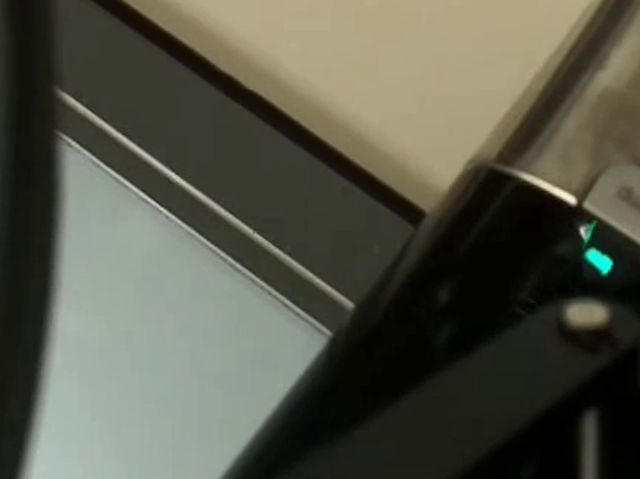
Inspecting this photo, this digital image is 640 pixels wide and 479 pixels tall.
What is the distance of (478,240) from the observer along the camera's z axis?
190 millimetres

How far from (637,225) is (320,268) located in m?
0.412

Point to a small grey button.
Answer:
(627,199)

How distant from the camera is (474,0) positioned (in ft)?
2.052

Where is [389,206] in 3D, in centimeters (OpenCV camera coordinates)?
(3.8, -1.8, 59.5)

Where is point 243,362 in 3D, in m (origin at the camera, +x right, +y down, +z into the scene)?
(-0.043, 0.072, 0.678)

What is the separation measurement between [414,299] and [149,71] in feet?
1.583

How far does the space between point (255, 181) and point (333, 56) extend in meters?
0.091

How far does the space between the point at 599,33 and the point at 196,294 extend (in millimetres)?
502

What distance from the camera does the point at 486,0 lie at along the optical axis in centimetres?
62.4

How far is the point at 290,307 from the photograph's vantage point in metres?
0.597

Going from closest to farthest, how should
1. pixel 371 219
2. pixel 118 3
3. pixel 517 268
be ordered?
pixel 517 268
pixel 371 219
pixel 118 3

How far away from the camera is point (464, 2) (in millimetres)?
627

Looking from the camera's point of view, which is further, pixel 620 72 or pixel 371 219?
pixel 371 219

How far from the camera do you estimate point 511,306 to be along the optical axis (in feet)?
0.614

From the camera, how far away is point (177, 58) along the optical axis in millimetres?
653

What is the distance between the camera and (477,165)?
198mm

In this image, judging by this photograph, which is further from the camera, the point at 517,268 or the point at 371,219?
the point at 371,219
